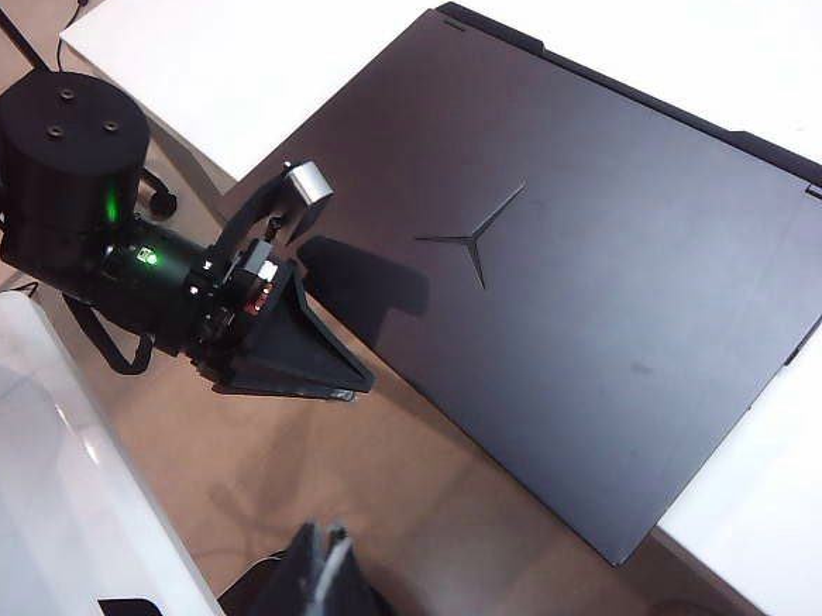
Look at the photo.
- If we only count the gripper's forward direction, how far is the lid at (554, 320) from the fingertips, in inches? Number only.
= 9.6
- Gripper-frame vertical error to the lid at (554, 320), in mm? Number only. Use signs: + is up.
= -135
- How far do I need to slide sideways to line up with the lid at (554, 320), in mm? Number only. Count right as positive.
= 106
